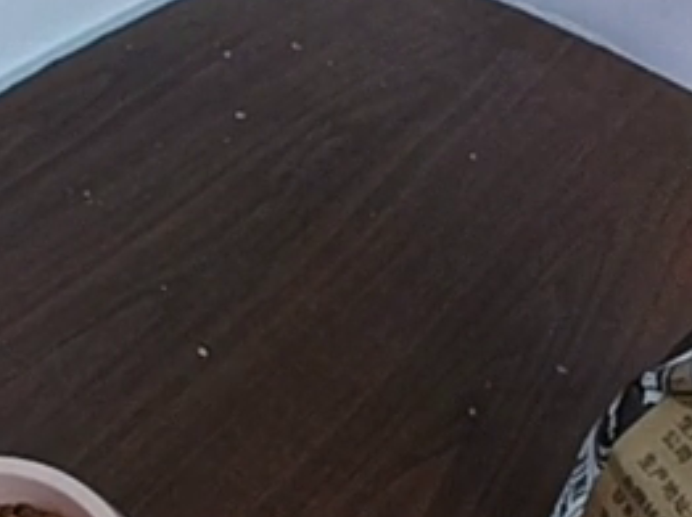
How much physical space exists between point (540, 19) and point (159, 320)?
1.680 ft

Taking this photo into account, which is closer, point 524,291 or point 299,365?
point 299,365

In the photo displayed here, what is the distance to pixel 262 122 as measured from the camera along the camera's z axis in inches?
25.34

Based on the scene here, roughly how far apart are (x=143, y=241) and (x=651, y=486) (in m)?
0.36

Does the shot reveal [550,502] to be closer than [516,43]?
Yes

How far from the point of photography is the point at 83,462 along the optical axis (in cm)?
42.4

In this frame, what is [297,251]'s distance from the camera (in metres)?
0.55

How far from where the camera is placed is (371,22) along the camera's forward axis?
77.2 centimetres

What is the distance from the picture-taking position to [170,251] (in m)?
0.54

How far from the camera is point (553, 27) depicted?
0.82m

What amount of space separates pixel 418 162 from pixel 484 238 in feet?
0.28

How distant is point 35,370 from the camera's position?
18.13 inches

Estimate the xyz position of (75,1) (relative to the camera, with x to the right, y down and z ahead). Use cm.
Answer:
(-22.4, -21.9, 70.3)

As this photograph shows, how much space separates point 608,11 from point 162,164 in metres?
0.49

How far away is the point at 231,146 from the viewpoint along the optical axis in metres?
0.62

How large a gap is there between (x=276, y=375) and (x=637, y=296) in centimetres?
24.7

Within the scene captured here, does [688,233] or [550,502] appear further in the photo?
[688,233]

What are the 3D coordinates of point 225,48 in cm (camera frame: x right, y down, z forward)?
(-9.7, -17.3, 71.3)

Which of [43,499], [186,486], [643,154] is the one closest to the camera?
[43,499]

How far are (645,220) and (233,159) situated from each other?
296 mm

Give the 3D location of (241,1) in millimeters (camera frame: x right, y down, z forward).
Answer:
(-92, -232, 775)

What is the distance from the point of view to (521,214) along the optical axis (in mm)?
605

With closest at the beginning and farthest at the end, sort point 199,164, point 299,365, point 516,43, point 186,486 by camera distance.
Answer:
1. point 186,486
2. point 299,365
3. point 199,164
4. point 516,43
